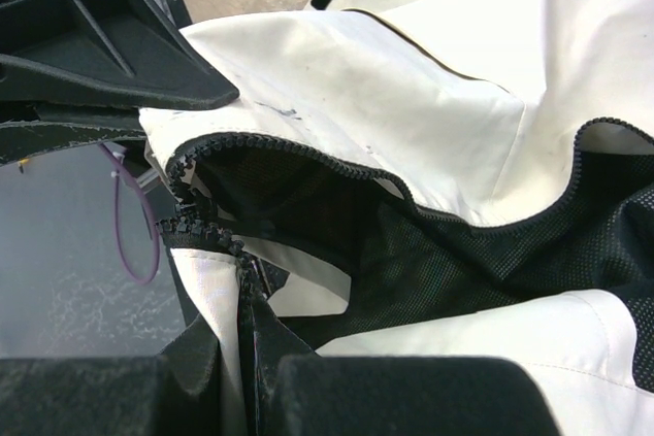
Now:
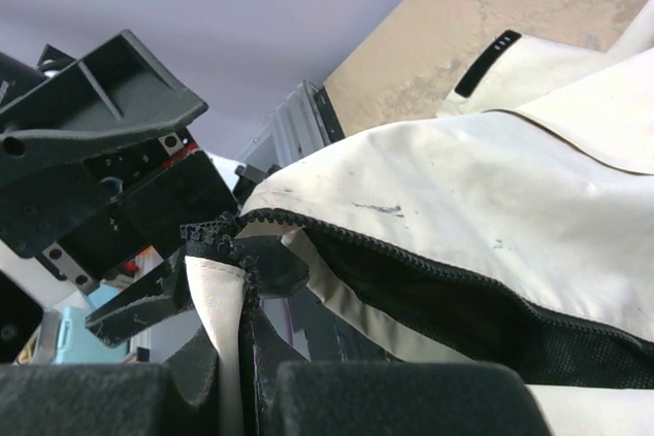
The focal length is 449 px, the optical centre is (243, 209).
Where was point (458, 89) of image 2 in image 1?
[314, 1]
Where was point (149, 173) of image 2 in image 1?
hidden
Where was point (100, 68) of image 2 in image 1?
moved
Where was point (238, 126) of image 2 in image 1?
hidden
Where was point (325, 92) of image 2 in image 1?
out of view
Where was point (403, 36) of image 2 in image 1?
out of view
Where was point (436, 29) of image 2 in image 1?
out of view
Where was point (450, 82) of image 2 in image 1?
out of view
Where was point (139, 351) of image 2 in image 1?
out of view
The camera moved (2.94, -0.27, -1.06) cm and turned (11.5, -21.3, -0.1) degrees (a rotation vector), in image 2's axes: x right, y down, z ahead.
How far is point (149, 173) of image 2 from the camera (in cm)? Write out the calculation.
In image 1: hidden, so can't triangulate
Depth by eye ≈ 21.5 cm
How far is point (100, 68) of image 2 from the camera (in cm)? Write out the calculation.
In image 1: it moved, so can't triangulate
Depth by eye ≈ 17.8 cm
